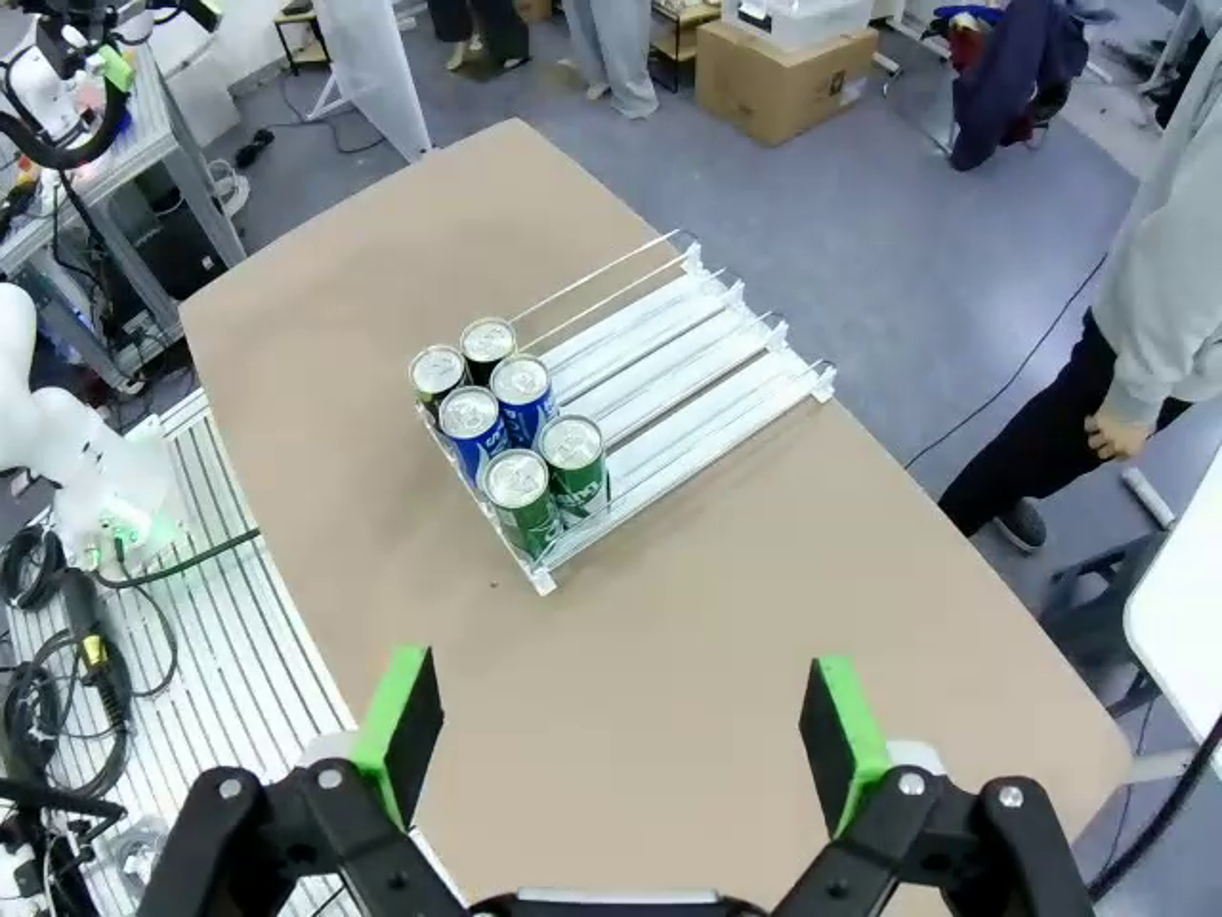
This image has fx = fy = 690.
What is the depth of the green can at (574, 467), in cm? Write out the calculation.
True span ≈ 4.5 cm
Edge pixels: (551, 475), (604, 459)
Span in pixels = √((604 - 551)² + (475 - 459)²) = 55 px
Depth = focal length · true span / span in pixels = 690 · 4.5 / 55 = 56.5 cm
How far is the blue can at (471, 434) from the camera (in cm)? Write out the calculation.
True span ≈ 4.6 cm
Edge pixels: (453, 444), (500, 419)
Span in pixels = √((500 - 453)² + (444 - 419)²) = 53 px
Depth = focal length · true span / span in pixels = 690 · 4.6 / 53 = 59.9 cm
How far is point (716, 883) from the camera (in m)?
0.518
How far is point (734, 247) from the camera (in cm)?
199.3
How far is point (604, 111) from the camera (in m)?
2.301
